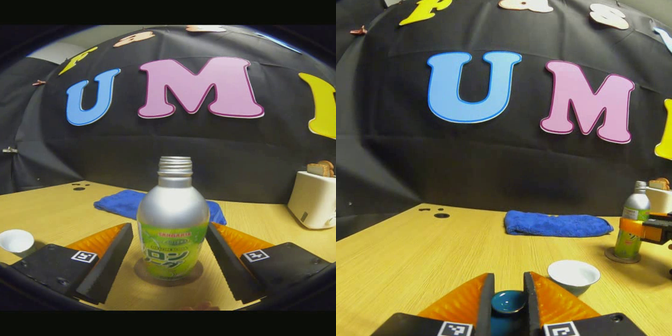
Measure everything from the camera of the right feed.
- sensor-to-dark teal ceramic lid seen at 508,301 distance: 96 mm
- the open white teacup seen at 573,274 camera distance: 233 mm
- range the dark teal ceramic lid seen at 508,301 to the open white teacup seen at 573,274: 189 mm
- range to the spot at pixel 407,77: 589 mm
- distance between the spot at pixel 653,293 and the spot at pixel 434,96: 823 mm
